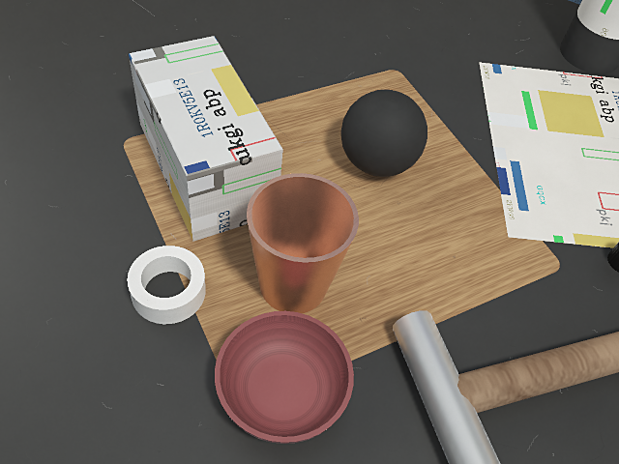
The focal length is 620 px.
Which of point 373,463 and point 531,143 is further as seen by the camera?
point 531,143

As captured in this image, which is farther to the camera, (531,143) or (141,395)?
(531,143)

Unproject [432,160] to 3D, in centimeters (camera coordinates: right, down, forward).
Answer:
(10.2, -5.9, 51.4)

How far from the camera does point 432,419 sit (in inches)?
14.44

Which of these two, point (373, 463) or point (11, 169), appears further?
point (11, 169)

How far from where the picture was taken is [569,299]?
445mm

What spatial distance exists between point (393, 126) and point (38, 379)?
0.29 m

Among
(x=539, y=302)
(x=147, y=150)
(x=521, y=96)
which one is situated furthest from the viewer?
(x=521, y=96)

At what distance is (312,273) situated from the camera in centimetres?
36.1

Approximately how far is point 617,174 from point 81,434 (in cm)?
45.8

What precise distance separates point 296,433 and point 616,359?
208 millimetres

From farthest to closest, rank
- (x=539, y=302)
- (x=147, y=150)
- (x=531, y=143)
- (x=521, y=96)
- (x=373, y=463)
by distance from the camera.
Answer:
(x=521, y=96) → (x=531, y=143) → (x=147, y=150) → (x=539, y=302) → (x=373, y=463)

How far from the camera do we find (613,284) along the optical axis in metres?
0.46

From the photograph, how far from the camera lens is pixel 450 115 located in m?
0.55

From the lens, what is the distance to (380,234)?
1.519ft

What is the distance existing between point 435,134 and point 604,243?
0.525ft

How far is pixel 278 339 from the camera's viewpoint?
394mm

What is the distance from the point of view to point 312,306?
0.41 metres

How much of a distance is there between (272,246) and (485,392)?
6.46 inches

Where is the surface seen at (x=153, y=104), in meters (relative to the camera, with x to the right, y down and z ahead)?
(-0.106, -0.086, 0.420)

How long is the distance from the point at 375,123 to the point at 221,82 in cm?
11.4

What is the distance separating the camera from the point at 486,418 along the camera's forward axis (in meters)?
0.39

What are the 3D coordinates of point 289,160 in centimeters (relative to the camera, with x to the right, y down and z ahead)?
(-1.6, -5.7, 49.9)
